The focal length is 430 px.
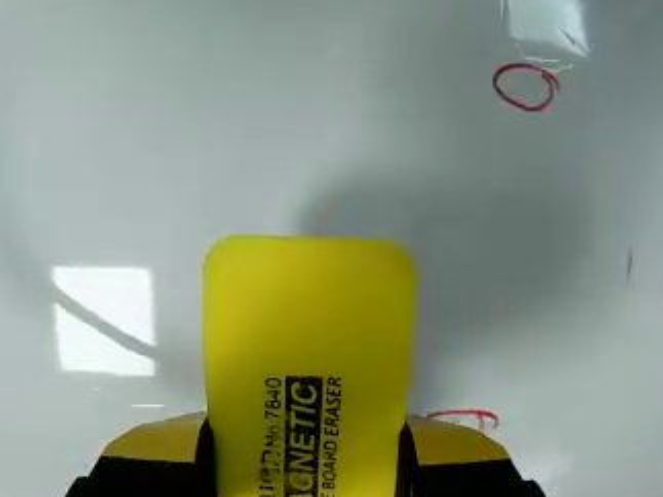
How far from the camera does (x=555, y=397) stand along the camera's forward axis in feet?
0.61

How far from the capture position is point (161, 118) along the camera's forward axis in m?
0.16

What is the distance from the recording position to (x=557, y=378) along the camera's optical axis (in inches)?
7.26

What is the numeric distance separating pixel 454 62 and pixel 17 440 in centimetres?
27.3

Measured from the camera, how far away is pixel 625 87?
0.18 m

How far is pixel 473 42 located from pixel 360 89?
5.8 centimetres

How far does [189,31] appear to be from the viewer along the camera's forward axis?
0.15 m

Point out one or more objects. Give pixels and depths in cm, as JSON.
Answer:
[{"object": "yellow eraser", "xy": [306, 419], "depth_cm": 8.9}]

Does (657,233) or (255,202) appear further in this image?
(657,233)

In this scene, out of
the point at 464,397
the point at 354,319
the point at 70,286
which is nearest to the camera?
the point at 354,319

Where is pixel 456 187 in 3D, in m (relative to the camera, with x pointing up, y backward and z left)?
(0.024, -0.171, -0.051)

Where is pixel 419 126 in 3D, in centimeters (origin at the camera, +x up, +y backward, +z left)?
(4.9, -16.8, -3.6)

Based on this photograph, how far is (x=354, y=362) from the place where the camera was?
0.296ft

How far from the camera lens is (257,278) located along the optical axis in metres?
0.09

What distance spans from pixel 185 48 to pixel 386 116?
3.40 inches

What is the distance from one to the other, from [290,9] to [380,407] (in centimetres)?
15.2

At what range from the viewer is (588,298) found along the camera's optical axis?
0.18m

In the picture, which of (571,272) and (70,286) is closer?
(70,286)
